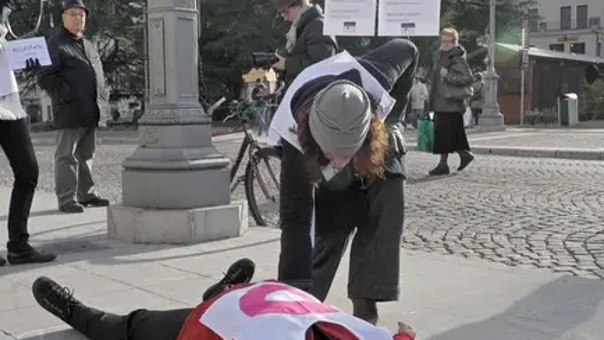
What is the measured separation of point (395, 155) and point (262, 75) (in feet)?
15.2

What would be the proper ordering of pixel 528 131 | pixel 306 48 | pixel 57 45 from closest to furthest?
pixel 306 48, pixel 57 45, pixel 528 131

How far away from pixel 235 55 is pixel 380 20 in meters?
29.5

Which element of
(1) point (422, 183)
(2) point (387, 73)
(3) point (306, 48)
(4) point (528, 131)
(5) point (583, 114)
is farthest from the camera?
(5) point (583, 114)

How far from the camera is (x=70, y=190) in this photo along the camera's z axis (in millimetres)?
8183

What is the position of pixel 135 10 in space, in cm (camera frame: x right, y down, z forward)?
(-736, -705, 3705)

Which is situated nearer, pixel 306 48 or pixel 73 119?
pixel 306 48

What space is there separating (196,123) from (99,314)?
297 cm

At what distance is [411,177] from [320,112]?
27.4 feet

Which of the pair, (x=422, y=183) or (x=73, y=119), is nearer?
(x=73, y=119)

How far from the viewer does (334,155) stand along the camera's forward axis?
116 inches

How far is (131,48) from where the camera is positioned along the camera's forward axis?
1482 inches

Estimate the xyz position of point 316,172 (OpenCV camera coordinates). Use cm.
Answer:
(5, 1, 308)

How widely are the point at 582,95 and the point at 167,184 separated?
2778cm

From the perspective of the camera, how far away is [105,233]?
22.3ft

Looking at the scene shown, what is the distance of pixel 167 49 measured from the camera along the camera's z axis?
6.61 meters

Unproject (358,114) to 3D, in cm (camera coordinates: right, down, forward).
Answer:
(19, -19, 286)

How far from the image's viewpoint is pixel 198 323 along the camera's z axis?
307cm

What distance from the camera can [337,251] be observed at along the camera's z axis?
147 inches

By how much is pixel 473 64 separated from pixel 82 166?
25439 mm

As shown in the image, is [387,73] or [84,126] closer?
[387,73]

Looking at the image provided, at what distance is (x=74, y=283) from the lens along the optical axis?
4980 millimetres

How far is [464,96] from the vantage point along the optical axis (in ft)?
36.0
